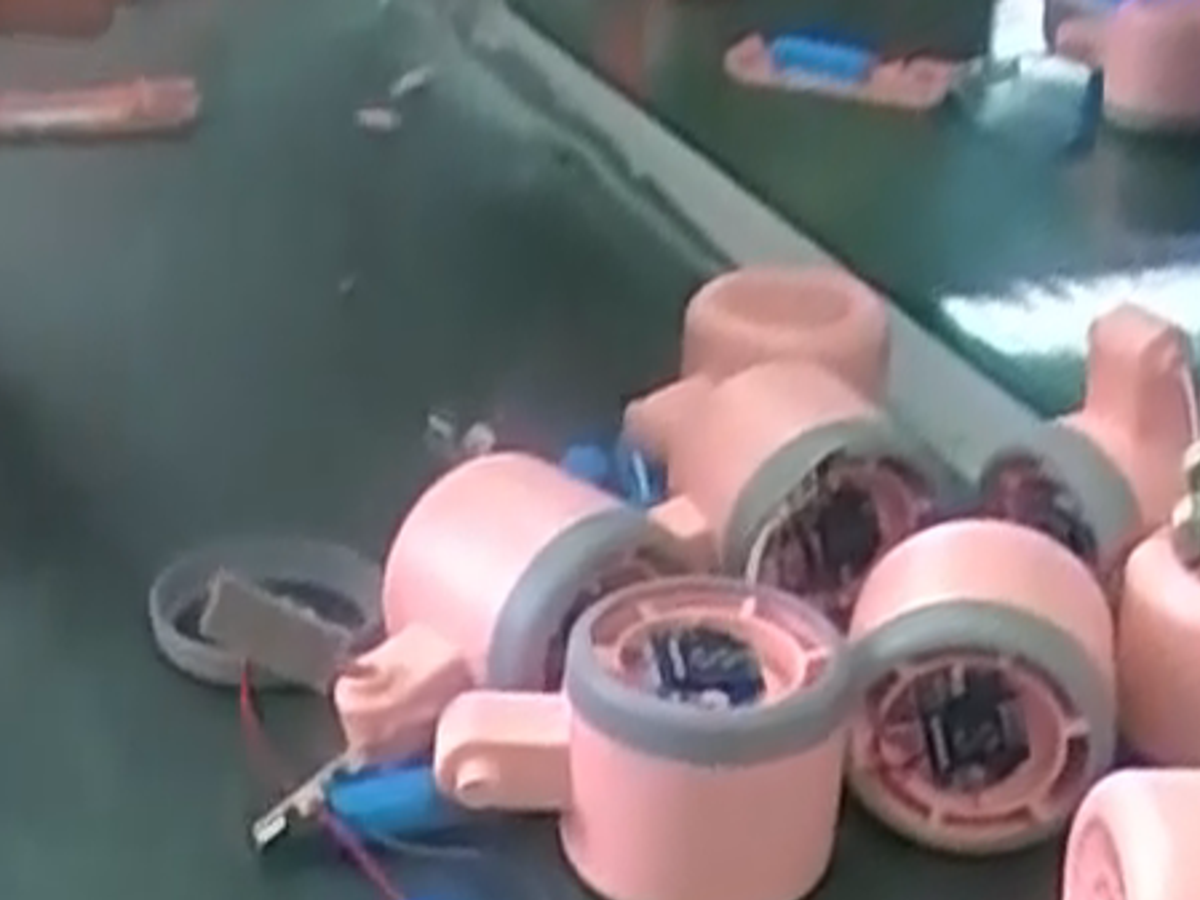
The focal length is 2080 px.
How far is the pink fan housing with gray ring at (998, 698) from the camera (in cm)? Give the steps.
Edges: (981, 519), (981, 854)
True size ~ 7.4 cm
Size in the image = 854 - 519 = 335 px
Distance = focal length * true size / size in the image = 2080 * 7.4 / 335 = 45.9 cm
